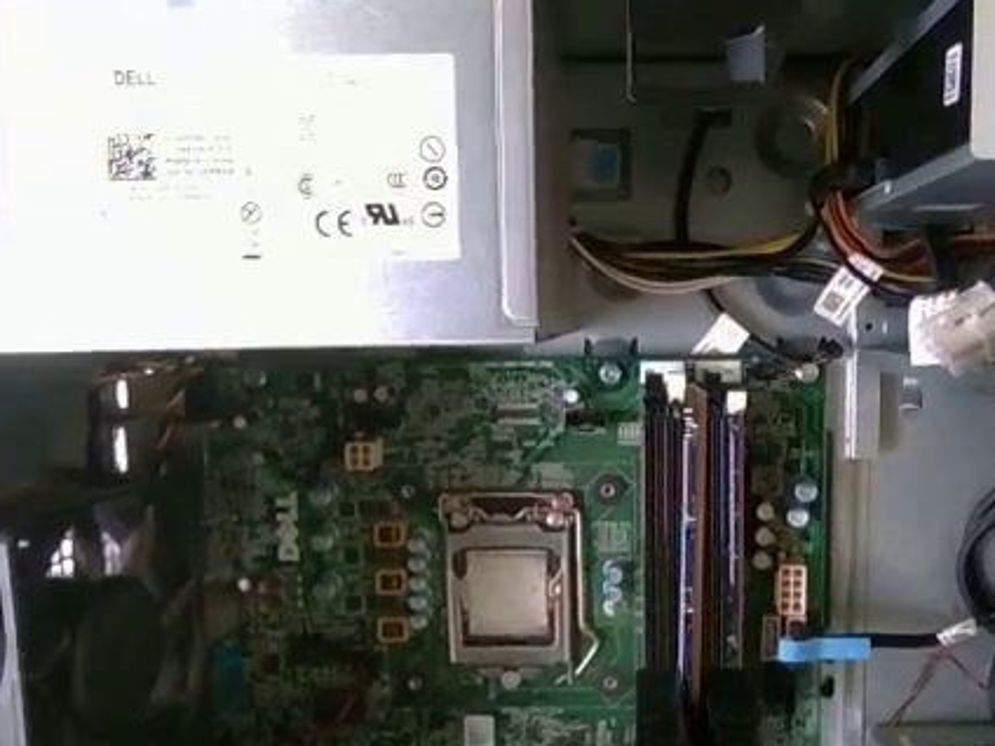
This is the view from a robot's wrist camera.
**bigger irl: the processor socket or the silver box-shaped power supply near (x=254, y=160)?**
The silver box-shaped power supply.

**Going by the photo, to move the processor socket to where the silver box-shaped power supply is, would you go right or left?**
Left.

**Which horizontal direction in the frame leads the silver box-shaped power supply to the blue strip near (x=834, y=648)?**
Right.

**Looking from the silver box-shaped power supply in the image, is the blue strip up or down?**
Down.

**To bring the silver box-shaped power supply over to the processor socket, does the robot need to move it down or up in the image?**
Down.

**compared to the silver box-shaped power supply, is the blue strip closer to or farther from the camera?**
Farther.

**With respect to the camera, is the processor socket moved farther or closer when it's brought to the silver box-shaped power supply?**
Closer.

